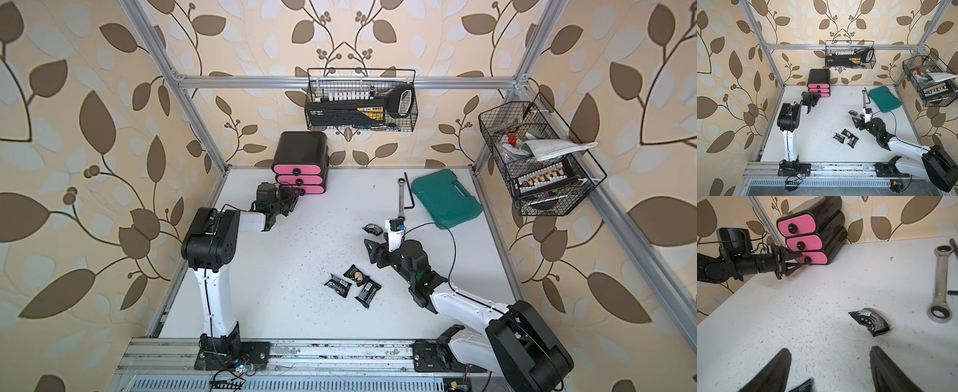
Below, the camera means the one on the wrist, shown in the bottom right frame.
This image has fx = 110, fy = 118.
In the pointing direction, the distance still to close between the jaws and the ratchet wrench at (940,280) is seven inches.
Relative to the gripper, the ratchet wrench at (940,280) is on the right.
